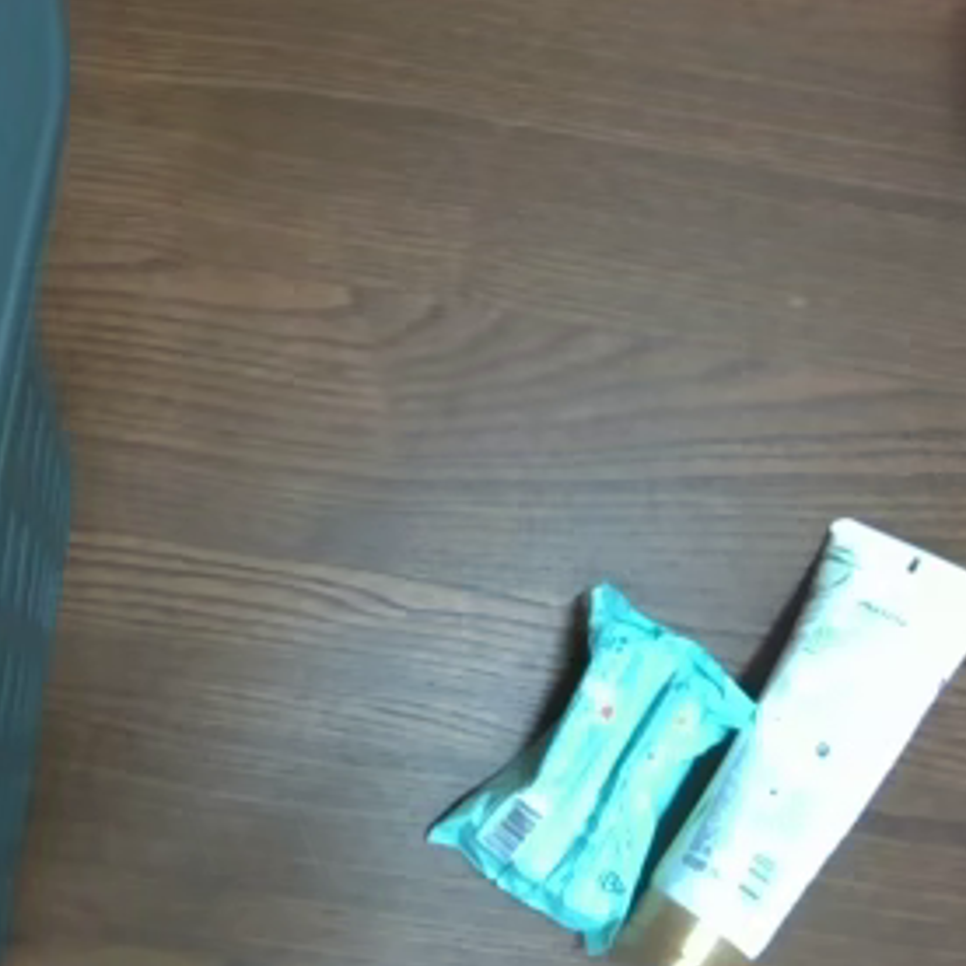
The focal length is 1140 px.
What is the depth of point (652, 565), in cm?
49.0
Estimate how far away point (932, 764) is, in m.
0.49
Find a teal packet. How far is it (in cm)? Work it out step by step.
Location: (551, 827)
Edges: (514, 898), (689, 640)
Apparent size = sqrt((689 - 514)^2 + (898 - 640)^2) = 312 px
True size: about 12.3 cm
Distance from the camera = focal length * true size / apparent size = 1140 * 12.3 / 312 = 44.9 cm
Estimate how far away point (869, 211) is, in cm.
52.3
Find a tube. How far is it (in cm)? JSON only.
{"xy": [901, 610], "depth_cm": 46.3}
